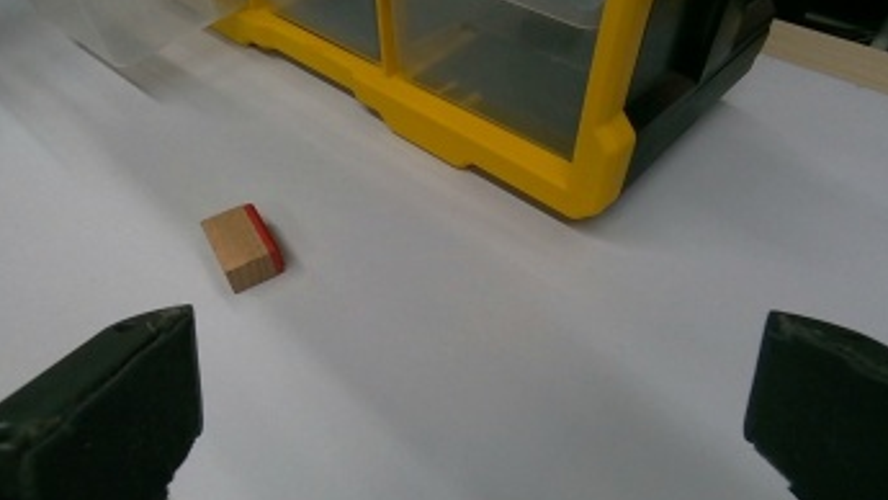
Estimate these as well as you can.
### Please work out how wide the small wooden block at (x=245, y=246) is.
0.023 m

